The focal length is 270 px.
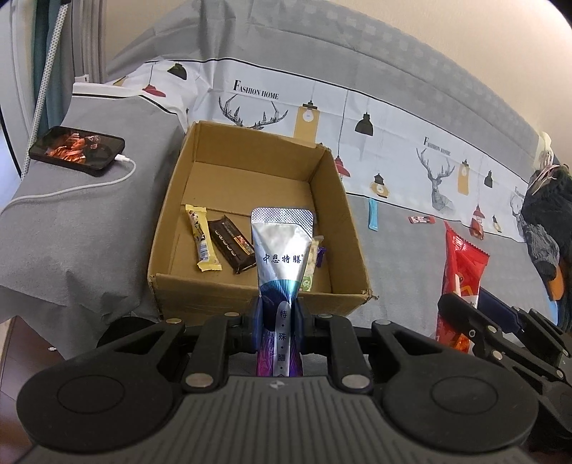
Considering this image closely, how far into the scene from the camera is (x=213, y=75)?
1.908ft

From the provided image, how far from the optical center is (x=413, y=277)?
544 millimetres

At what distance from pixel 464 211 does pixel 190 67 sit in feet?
3.207

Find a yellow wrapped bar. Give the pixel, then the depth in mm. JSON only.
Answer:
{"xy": [201, 243], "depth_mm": 391}

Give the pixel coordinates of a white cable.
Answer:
(71, 190)

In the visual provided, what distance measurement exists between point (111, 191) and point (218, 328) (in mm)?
300

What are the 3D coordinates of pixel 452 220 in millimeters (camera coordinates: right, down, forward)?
(560, -59, 730)

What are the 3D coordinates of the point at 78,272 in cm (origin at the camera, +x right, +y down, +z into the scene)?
(-23.0, 3.9, 23.9)

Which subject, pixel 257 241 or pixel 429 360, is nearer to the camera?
pixel 429 360

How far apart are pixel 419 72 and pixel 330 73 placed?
303 mm

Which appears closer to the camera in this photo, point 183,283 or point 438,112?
point 183,283

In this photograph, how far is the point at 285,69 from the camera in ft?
1.991

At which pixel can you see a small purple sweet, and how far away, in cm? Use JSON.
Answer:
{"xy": [320, 255], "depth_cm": 46.0}

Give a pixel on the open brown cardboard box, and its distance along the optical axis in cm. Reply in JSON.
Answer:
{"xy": [343, 213], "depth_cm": 44.0}

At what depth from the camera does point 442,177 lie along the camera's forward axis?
2.485ft

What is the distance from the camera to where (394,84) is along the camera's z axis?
2.113ft

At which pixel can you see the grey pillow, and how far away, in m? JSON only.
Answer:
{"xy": [89, 221], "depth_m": 0.263}

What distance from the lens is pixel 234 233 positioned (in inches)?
17.04

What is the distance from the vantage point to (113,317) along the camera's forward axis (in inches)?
12.20

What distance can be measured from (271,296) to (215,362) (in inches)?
3.23

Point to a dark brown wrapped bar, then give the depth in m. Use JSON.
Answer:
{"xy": [232, 246], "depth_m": 0.416}

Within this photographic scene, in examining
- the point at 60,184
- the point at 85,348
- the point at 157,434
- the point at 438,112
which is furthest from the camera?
the point at 438,112

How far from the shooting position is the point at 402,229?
2.069 ft
